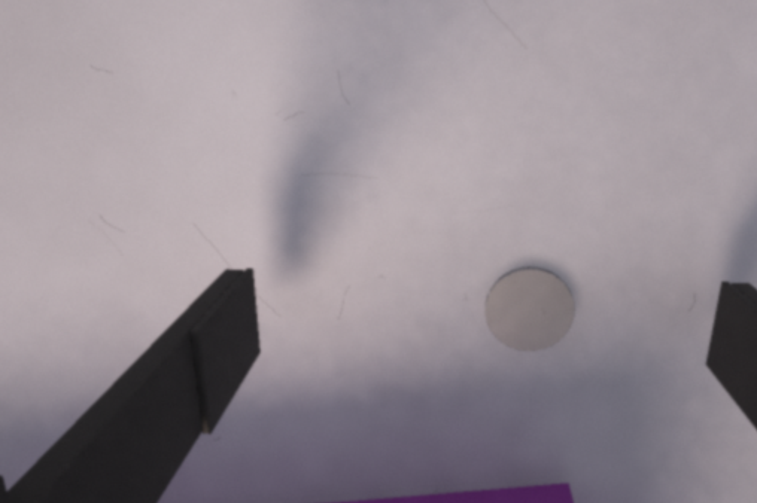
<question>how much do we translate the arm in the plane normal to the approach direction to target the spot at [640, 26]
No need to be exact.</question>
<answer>right 0.04 m / up 0.07 m</answer>
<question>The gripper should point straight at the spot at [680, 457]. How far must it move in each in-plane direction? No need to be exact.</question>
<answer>right 0.06 m / down 0.05 m</answer>
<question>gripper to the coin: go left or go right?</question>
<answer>right</answer>
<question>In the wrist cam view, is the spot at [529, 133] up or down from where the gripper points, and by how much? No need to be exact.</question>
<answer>up 0.04 m</answer>
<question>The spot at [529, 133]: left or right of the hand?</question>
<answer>right</answer>
